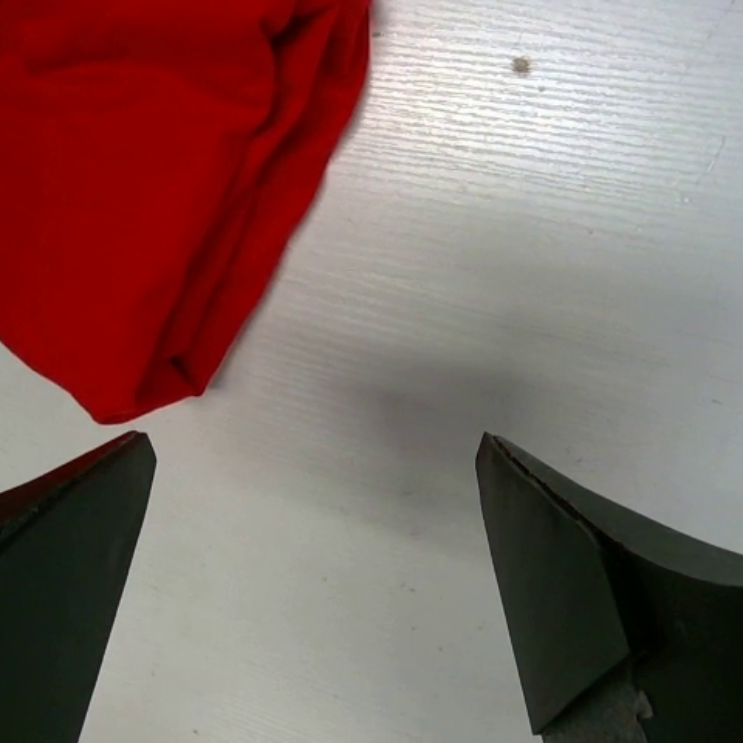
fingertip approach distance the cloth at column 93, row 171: 13.4 centimetres.
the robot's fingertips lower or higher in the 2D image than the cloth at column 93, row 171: Lower.
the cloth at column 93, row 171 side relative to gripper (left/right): Left.
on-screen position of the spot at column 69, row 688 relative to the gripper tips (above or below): Below.
